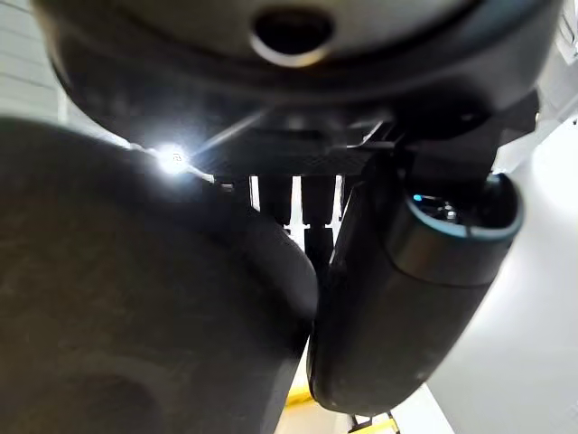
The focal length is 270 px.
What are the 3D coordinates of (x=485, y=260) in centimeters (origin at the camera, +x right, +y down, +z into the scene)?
(3.8, 0.7, 5.7)

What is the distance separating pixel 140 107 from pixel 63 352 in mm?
60

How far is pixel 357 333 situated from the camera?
7.1cm

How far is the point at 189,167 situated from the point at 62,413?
70mm

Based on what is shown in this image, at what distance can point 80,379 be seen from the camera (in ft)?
0.231

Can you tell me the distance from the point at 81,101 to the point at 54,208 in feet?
0.080

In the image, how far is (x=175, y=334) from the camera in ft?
0.244

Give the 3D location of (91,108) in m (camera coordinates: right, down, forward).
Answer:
(-0.046, -0.026, 0.060)

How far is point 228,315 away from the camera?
0.080 m

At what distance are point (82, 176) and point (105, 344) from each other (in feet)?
0.135

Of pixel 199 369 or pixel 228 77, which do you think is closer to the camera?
pixel 228 77

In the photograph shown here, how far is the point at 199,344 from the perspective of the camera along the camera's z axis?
79mm

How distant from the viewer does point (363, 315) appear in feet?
0.222

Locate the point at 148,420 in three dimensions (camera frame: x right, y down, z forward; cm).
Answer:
(-4.2, 5.3, 7.5)

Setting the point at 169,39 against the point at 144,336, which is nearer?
the point at 169,39

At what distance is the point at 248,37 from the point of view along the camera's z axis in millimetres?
48

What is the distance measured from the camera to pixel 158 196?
68 millimetres

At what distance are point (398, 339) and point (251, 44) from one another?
7.3 centimetres

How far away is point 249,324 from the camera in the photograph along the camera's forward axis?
84mm

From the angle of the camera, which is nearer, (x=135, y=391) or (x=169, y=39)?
(x=169, y=39)

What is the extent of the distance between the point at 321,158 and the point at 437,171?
0.028m
